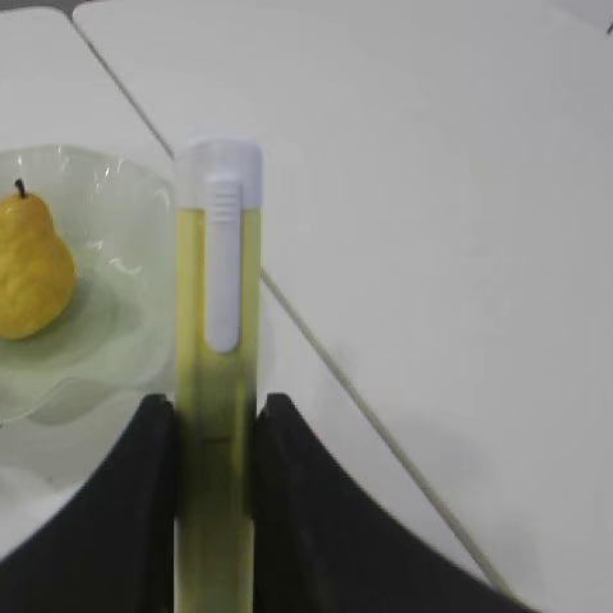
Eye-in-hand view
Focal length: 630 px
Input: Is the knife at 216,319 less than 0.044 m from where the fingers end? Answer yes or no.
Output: yes
